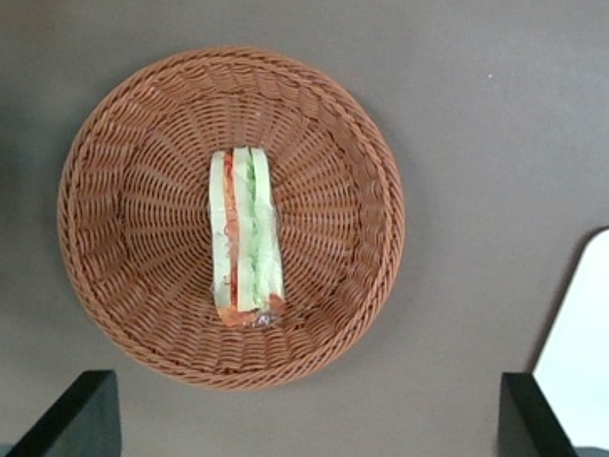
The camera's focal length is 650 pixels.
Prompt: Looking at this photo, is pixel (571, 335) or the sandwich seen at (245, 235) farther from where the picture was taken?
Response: pixel (571, 335)

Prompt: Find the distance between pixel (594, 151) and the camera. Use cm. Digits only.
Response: 56.5

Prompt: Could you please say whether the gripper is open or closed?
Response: It is open.

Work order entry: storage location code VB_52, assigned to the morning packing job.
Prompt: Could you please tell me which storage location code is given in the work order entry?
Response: The storage location code is VB_52.

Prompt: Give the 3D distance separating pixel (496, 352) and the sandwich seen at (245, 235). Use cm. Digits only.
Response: 27.0

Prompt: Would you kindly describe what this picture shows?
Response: A wrapped sandwich lies in a round brown woven basket, with a white object partly visible at the right edge and two dark gripper fingers at the bottom.

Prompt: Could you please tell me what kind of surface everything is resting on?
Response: A plain grey surface

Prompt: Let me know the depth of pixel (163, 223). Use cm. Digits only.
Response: 60.3

